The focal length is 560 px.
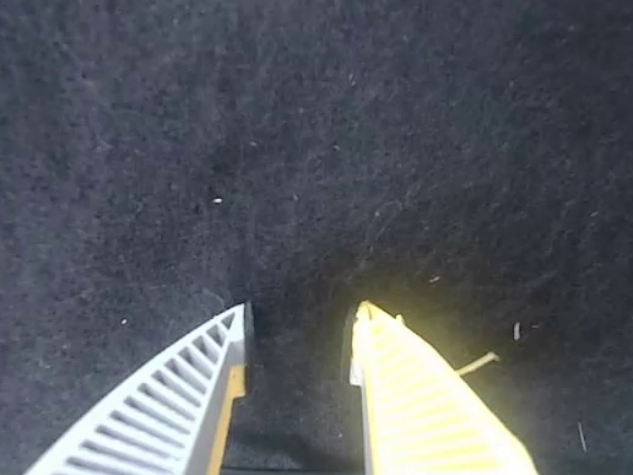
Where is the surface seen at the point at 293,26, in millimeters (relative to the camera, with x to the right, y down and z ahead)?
(-4, -37, 98)

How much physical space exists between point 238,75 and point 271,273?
0.125 ft

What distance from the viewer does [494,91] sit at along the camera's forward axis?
4.01 inches

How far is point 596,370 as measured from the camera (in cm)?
12.0

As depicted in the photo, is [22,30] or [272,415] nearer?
[22,30]

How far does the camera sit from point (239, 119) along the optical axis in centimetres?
10.2

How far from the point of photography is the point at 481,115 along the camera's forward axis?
10.3 cm

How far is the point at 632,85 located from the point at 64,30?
4.00 inches

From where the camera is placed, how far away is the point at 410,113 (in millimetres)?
103

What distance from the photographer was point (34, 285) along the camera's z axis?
0.364ft

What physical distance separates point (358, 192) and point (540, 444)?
7.1 centimetres

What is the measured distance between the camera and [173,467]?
0.08 metres

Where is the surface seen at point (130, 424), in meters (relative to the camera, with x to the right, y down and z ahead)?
(-0.028, 0.028, 0.084)

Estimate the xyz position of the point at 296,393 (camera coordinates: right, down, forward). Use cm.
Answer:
(-0.4, 3.4, 12.0)

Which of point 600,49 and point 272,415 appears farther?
point 272,415

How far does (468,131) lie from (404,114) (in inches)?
0.49

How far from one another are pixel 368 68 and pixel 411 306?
4.7 centimetres

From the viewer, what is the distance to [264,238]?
0.358 ft

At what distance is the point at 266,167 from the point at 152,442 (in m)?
0.05

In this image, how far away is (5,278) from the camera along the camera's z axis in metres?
0.11
